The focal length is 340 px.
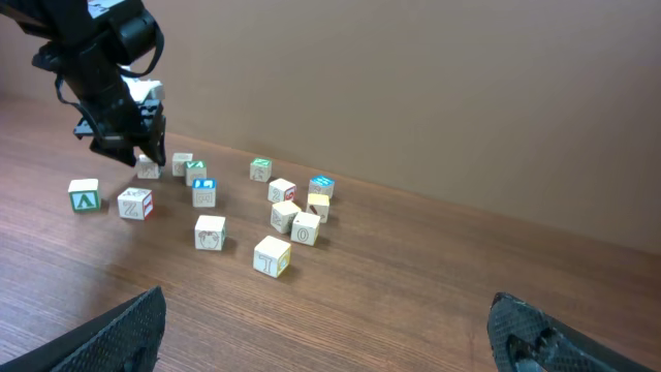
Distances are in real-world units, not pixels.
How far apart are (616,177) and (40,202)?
82.6 cm

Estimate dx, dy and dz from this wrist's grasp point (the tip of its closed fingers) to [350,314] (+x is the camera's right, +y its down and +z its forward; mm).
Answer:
(23, 95, 239)

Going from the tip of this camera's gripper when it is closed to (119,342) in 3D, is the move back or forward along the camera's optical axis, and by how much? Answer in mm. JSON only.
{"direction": "back", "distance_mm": 21}

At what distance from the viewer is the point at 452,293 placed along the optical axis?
383mm

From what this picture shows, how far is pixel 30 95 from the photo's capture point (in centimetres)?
78.5

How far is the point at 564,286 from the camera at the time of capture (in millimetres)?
426

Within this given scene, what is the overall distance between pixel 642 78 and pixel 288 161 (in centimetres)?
56.9

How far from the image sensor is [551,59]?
487mm

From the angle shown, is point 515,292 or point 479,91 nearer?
point 515,292

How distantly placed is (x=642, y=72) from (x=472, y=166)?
0.832 feet

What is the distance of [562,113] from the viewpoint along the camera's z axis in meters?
0.508

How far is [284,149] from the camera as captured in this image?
66.6 centimetres

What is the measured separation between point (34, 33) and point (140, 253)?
244mm

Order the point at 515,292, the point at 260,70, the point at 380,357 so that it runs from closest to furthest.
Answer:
the point at 380,357
the point at 515,292
the point at 260,70

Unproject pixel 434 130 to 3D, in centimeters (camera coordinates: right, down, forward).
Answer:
(18.2, -9.3, 57.1)

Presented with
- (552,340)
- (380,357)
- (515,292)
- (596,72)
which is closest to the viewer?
(552,340)

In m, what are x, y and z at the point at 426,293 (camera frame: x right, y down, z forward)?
(0.111, 0.123, 0.377)

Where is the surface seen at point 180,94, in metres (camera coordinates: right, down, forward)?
(-0.301, -0.185, 0.682)

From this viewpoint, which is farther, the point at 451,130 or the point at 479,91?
the point at 451,130

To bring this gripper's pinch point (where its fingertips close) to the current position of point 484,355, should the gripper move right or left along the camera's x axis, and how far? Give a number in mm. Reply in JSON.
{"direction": "right", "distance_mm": 148}

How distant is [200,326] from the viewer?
0.297 m

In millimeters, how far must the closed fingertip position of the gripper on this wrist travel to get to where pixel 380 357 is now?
237

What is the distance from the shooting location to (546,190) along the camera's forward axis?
1.823 ft

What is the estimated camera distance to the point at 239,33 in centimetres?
60.0

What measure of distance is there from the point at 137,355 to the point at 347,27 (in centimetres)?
55.9

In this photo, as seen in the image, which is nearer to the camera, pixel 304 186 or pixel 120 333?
pixel 120 333

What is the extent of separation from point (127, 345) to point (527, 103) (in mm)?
589
